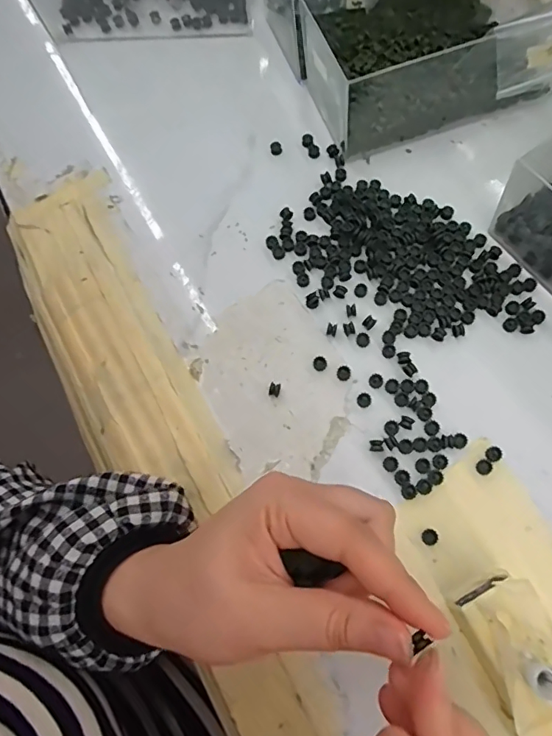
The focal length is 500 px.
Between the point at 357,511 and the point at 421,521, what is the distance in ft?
0.294

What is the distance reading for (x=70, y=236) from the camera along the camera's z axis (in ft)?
1.207

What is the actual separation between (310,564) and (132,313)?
20.6 centimetres

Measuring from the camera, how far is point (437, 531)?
0.276 meters

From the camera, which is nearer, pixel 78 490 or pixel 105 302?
pixel 78 490

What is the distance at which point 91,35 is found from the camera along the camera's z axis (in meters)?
0.436

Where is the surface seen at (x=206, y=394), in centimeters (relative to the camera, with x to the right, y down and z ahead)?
(-4.3, 1.6, 32.1)

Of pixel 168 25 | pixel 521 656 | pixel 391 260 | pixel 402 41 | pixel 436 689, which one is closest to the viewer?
pixel 436 689

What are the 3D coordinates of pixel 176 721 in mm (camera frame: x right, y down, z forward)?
(-62, 225, 334)

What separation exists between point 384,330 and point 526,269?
105 mm

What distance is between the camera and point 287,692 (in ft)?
0.863

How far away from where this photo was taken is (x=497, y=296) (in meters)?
0.315

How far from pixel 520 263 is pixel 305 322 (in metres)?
0.149

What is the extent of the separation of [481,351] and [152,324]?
8.36 inches

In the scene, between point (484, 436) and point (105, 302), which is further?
point (105, 302)

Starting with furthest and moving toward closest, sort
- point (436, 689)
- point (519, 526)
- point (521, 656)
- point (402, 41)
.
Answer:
1. point (402, 41)
2. point (519, 526)
3. point (521, 656)
4. point (436, 689)

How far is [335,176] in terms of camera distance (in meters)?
0.361

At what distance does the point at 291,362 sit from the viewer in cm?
32.0

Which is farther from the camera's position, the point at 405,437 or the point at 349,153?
the point at 349,153

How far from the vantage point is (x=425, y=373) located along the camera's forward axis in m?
0.304

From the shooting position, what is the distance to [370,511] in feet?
0.689

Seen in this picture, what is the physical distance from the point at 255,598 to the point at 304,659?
102 mm

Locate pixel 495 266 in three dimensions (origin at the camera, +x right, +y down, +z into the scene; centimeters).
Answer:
(14.7, -6.8, 32.2)
